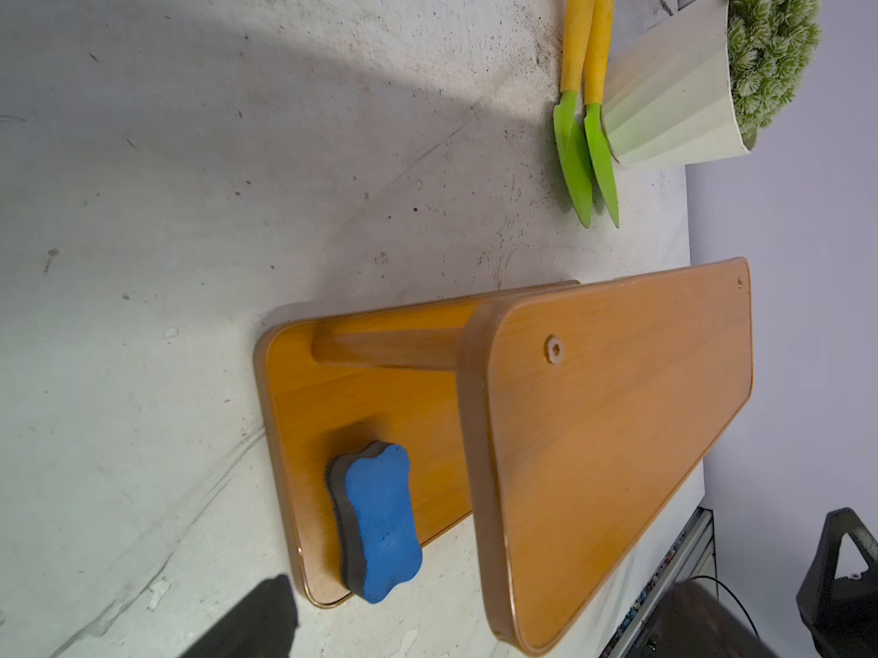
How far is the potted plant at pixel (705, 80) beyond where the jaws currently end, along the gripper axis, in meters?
Still 0.370 m.
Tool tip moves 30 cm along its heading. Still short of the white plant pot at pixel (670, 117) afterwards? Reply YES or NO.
YES
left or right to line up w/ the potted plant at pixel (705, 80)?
The potted plant at pixel (705, 80)? right.
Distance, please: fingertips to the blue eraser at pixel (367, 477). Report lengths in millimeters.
Distance is 133 mm.
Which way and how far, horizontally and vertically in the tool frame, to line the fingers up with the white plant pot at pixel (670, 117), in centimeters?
You'd move 17.3 cm to the right and 9.1 cm up.
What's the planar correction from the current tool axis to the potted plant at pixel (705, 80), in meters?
The sideways and vertical offset from the gripper's axis to the potted plant at pixel (705, 80) is 0.188 m to the right and 0.117 m up.
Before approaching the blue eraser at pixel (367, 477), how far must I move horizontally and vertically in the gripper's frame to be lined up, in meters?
The in-plane displacement from the gripper axis to the blue eraser at pixel (367, 477) amounts to 0.057 m to the left and 0.058 m down.
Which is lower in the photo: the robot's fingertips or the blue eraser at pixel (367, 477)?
The robot's fingertips are lower in the photo.
